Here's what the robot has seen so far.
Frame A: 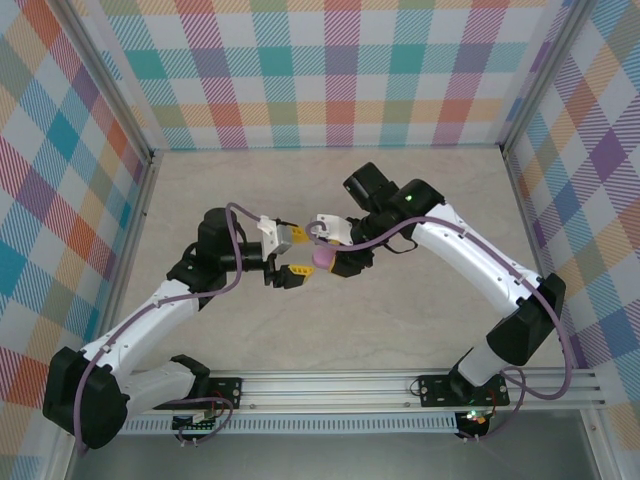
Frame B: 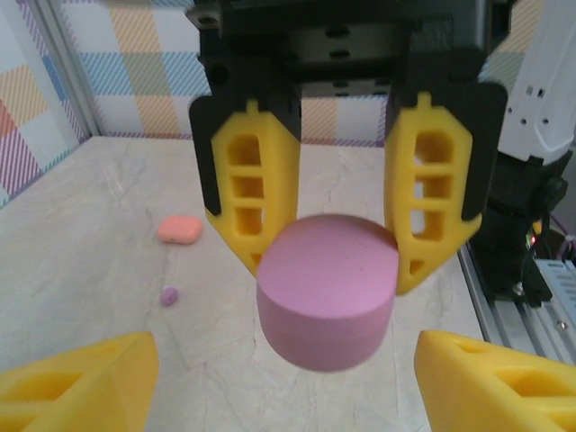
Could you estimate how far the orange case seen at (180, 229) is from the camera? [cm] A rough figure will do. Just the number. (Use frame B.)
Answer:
49
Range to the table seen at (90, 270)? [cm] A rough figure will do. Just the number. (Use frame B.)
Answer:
46
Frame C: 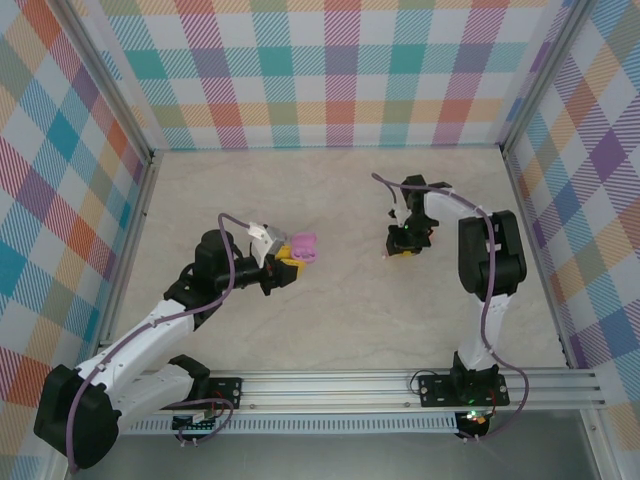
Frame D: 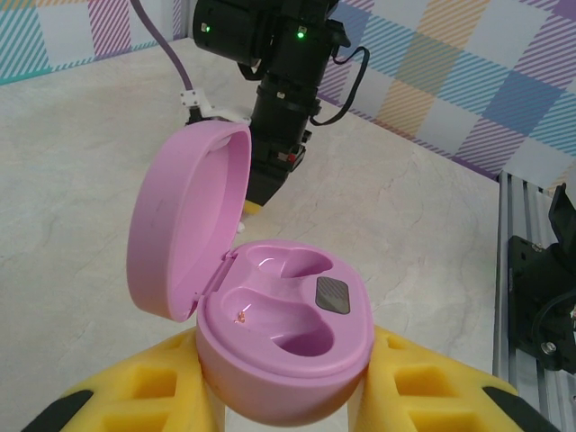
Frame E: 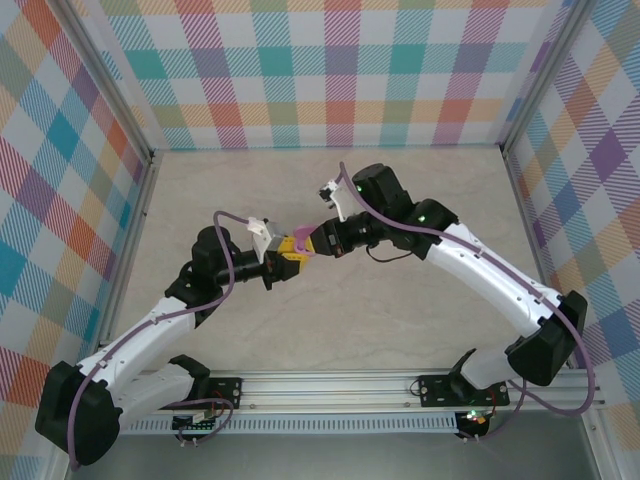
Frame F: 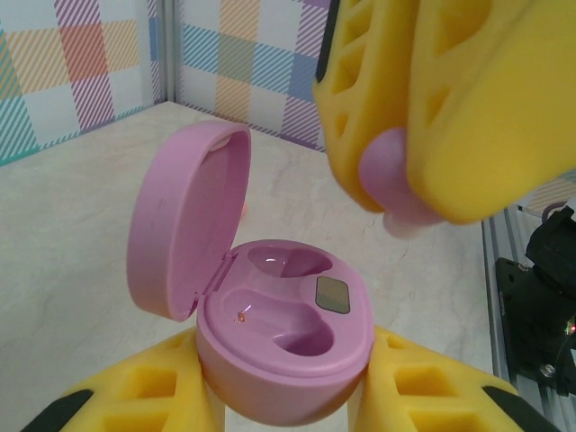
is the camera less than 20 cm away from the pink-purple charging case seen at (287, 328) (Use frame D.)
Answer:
yes
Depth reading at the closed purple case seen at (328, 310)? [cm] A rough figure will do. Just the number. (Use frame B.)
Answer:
9
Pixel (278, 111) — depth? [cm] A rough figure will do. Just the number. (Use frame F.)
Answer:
79
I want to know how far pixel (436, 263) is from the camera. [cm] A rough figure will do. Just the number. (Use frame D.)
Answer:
44
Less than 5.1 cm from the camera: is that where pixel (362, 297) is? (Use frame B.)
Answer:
no
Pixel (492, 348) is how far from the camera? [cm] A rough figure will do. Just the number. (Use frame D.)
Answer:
37
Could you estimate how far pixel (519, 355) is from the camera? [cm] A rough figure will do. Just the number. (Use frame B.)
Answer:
7
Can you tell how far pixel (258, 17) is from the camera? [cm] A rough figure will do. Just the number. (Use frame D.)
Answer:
30
